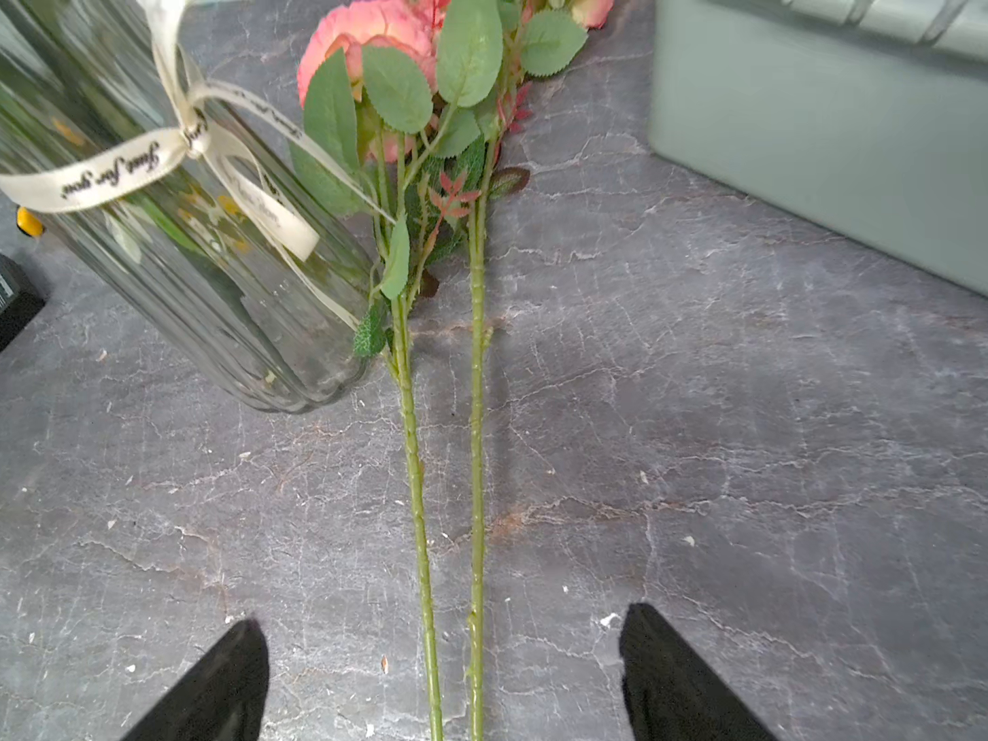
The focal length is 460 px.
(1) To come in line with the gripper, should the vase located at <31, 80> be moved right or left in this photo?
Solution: right
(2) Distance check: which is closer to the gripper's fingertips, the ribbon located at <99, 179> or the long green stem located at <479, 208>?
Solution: ribbon
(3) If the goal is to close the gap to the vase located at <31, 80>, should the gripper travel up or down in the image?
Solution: up
